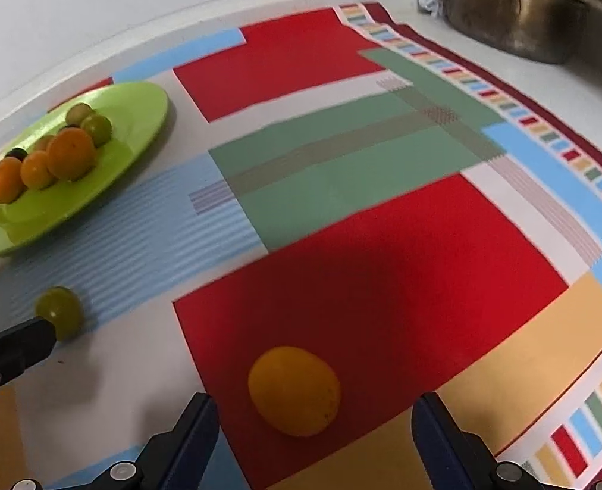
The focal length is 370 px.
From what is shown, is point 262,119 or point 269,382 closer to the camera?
point 269,382

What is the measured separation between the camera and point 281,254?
0.613ft

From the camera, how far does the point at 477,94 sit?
0.943 ft

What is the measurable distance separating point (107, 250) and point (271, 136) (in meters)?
0.14

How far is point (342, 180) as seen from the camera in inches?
8.60

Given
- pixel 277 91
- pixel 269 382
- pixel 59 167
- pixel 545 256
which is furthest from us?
pixel 277 91

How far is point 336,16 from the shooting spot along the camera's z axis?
0.41 metres

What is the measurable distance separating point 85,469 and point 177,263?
0.12 m

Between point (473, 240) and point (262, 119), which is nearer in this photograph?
point (473, 240)

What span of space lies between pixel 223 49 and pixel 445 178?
0.979 feet

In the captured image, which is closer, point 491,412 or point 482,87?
point 491,412

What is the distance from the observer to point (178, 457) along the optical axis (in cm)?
7.6

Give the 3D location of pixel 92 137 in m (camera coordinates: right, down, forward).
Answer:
(-0.172, -0.095, 0.261)

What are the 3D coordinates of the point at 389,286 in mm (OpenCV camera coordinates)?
(42, 19, 169)

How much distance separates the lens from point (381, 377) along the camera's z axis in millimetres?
142

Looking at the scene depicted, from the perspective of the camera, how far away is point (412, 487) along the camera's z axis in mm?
112

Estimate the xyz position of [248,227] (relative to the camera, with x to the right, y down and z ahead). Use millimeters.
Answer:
(-28, -10, 200)

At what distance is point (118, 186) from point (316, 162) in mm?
141

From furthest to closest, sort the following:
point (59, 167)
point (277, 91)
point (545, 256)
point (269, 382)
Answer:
point (277, 91) → point (59, 167) → point (545, 256) → point (269, 382)

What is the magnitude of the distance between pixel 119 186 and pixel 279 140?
11.9 centimetres

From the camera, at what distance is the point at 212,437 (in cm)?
10.1

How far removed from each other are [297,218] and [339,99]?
13.7 centimetres

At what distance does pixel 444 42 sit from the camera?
37.7 cm
